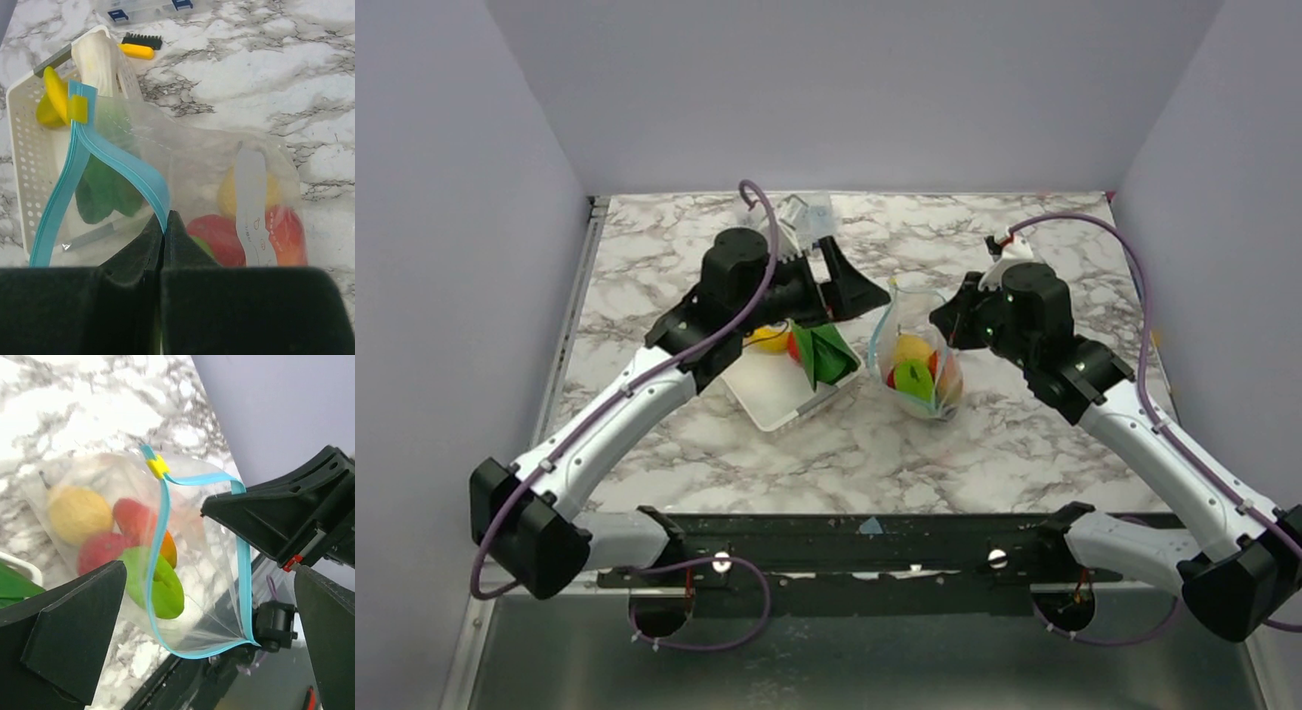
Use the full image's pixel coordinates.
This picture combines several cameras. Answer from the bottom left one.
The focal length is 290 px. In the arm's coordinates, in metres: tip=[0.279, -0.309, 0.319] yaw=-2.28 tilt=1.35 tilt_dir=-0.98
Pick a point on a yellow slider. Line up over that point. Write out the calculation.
Yellow slider: pixel (157, 466)
Spot straight below the gripper: (17, 610)
Offset right in the picture ≈ -0.009 m (as if seen from straight overhead; perspective puts the point's pixel right of the landing spot)
Offset up in the picture ≈ 0.077 m
Picture right, in the arm's axes = (cos(yaw), sin(yaw)) = (cos(-2.28), sin(-2.28)) = (-0.651, -0.759)
Picture up, in the arm's axes = (-sin(yaw), cos(yaw)) = (0.759, -0.651)
Move = offset right × picture right + offset up × picture up = -0.009 × (-0.651, -0.759) + 0.077 × (0.759, -0.651) = (0.064, -0.043) m
New position = tip + move = (0.279, -0.309) + (0.064, -0.043) = (0.343, -0.352) m
Distance to move = √(0.064² + (-0.043)²) = 0.077 m
Lined up before moving (within 0.02 m)? 0.077 ≥ 0.02, so no
